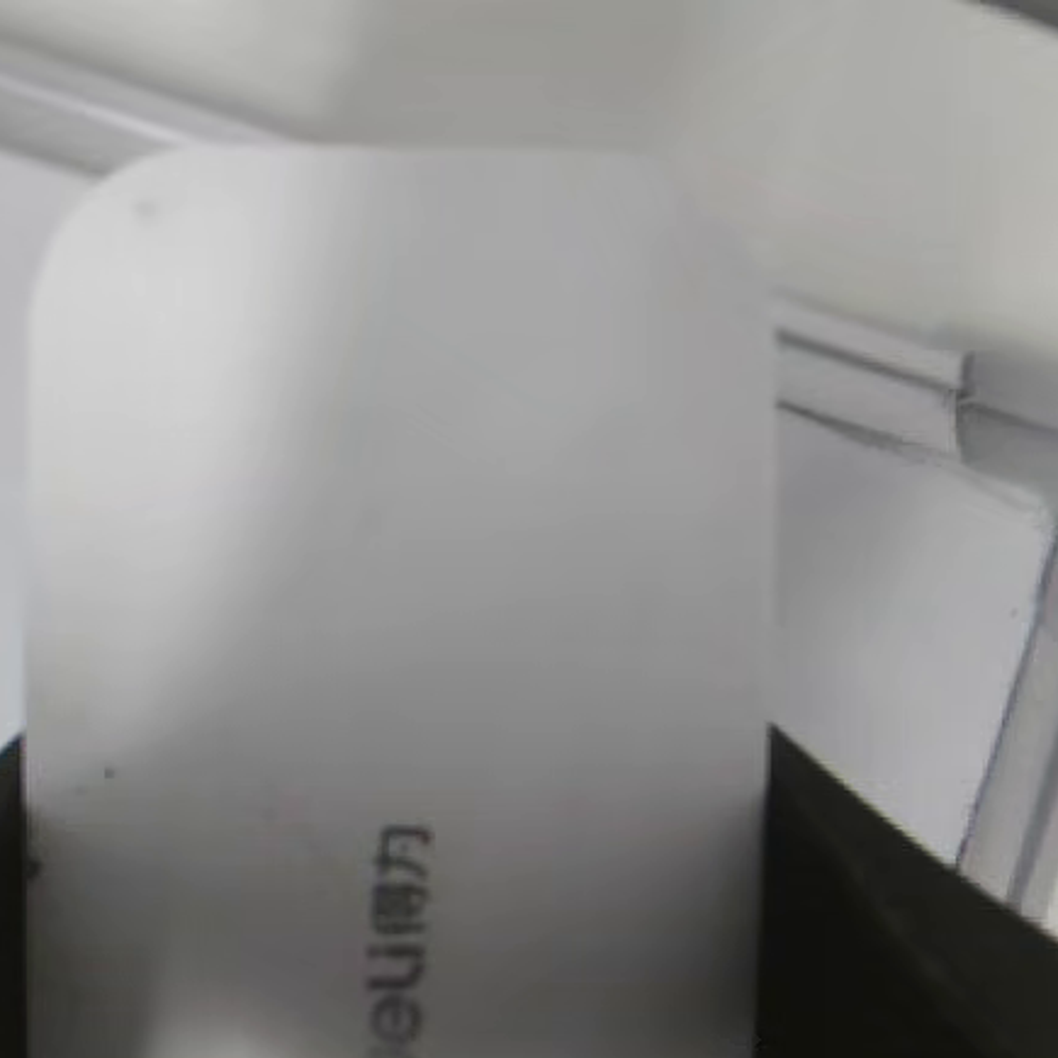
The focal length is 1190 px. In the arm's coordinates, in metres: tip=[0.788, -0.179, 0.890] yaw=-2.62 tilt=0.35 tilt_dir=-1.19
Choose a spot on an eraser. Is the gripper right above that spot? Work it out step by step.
Eraser: at (392, 660)
Going straight down, the gripper lands at: (390, 790)
Error right in the picture: about -0.001 m
Error up in the picture: about 0.018 m
Picture right, in the arm's axes = (cos(yaw), sin(yaw)) = (cos(-2.62), sin(-2.62)) = (-0.867, -0.498)
Picture up, in the arm's axes = (-sin(yaw), cos(yaw)) = (0.498, -0.867)
Move = error right * picture right + error up * picture up = -0.001 * (-0.867, -0.498) + 0.018 * (0.498, -0.867) = (0.010, -0.015) m
Target = tip + move = (0.788, -0.179) + (0.010, -0.015) = (0.798, -0.194) m
Distance to move = sqrt(0.010^2 + (-0.015)^2) = 0.018 m
Lined up (within 0.02 m)? 0.018 < 0.02, so yes
